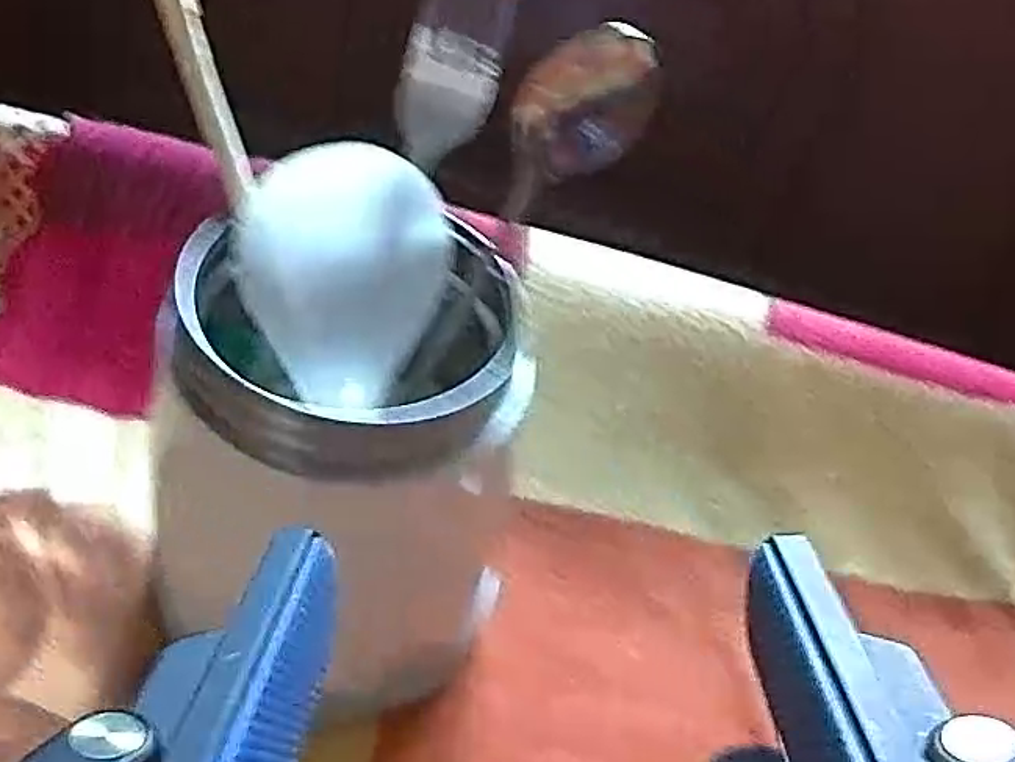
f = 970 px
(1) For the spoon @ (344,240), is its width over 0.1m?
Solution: No.
